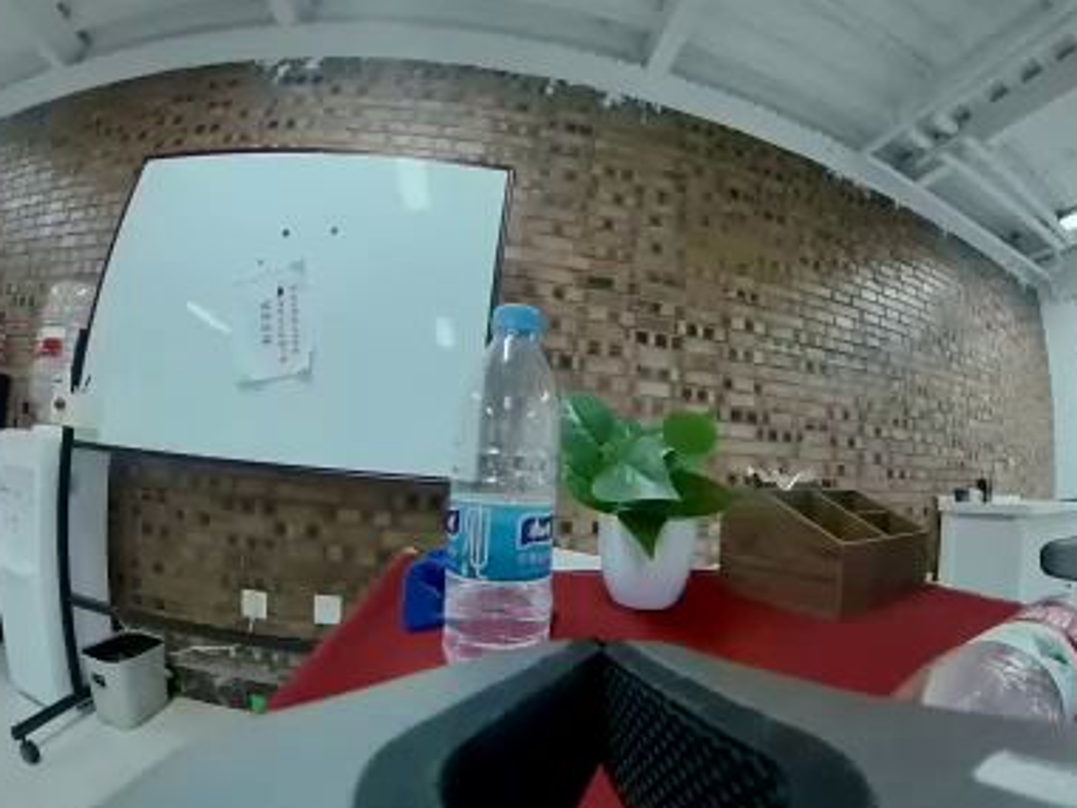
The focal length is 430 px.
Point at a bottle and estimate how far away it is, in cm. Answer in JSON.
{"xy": [503, 486], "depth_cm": 22.6}
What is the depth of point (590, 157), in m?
1.549
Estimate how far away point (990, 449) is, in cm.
214.2
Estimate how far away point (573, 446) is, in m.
0.373
